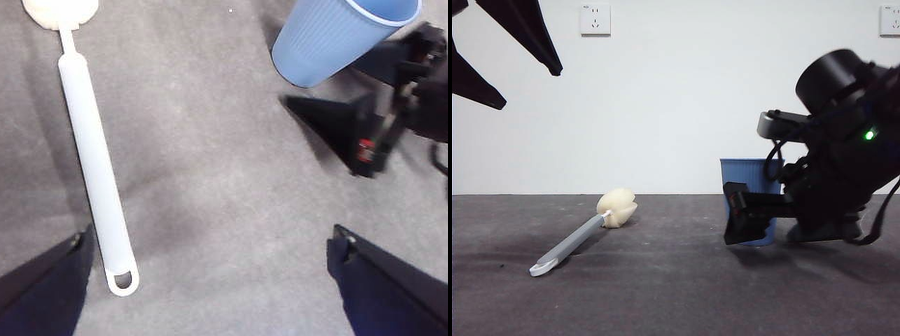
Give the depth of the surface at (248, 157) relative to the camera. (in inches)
About 13.9 in
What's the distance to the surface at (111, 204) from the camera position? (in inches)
About 11.1 in
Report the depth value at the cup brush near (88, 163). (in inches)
About 11.2 in
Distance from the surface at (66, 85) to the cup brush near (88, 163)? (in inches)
About 2.3 in
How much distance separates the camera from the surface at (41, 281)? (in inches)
About 3.2 in
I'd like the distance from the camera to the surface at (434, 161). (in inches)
About 16.7 in
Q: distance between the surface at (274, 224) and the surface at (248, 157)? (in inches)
About 2.3 in
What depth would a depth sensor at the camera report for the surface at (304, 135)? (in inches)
About 15.1 in
